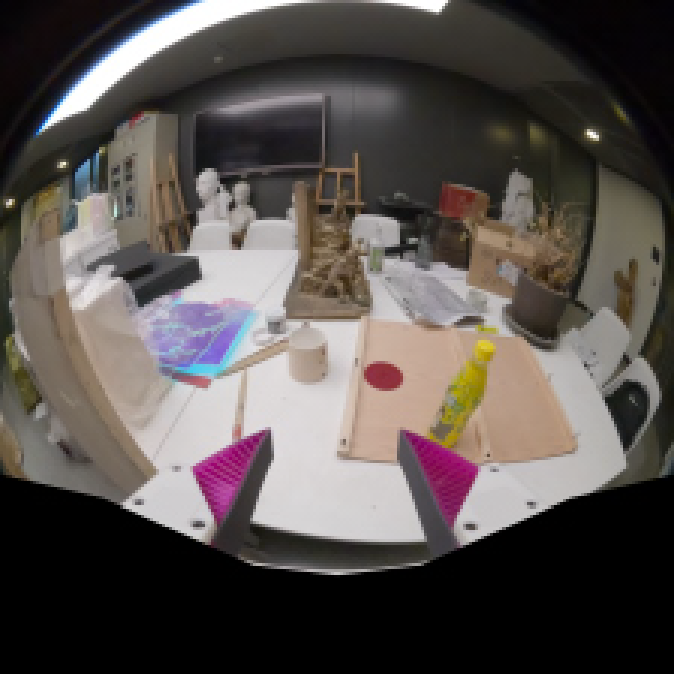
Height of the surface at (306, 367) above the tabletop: 4.5 centimetres
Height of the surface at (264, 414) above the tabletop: 0.0 centimetres
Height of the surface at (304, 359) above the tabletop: 6.6 centimetres
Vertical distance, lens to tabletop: 42.4 centimetres
